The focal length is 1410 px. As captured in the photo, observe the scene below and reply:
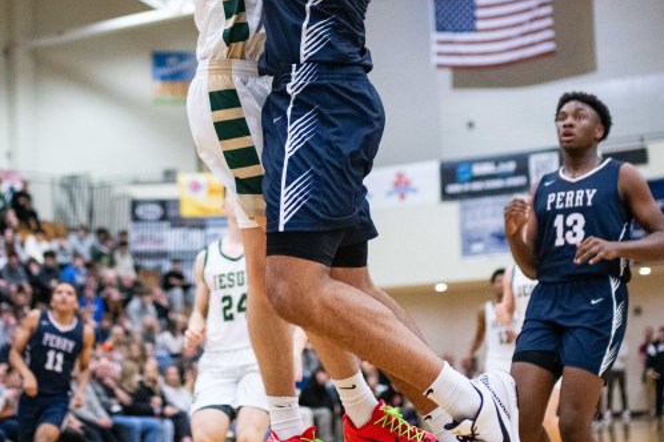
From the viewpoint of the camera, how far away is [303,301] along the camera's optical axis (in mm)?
4244

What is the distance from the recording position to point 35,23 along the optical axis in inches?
1147

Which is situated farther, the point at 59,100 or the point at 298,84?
the point at 59,100

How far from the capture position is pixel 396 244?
2963 cm

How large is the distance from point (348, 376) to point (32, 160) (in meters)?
25.1

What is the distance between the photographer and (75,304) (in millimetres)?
11265

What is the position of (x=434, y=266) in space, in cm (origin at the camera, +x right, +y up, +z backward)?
(206, -93, -2916)

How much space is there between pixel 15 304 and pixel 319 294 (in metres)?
15.3

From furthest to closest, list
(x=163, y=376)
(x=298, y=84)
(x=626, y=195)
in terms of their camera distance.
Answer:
(x=163, y=376) → (x=626, y=195) → (x=298, y=84)

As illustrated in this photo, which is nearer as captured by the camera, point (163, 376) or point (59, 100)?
point (163, 376)

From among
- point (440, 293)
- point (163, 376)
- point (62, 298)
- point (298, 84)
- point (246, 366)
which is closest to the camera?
point (298, 84)

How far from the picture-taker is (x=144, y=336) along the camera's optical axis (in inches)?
839

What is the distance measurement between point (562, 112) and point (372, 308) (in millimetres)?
2836

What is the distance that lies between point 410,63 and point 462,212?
490cm

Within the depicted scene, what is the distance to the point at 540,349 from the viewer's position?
6.43 m

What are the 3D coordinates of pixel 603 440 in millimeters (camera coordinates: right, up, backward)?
(3856, -3119, -20811)

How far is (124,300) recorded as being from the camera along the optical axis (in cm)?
2329

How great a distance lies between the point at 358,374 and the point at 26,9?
25.5 meters

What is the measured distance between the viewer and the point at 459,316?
31286mm

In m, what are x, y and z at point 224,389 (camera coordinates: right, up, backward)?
(-0.62, -0.96, -8.10)

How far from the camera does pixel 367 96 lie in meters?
4.40

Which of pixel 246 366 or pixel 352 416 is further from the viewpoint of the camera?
pixel 246 366

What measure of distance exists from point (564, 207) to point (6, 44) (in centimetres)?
2357
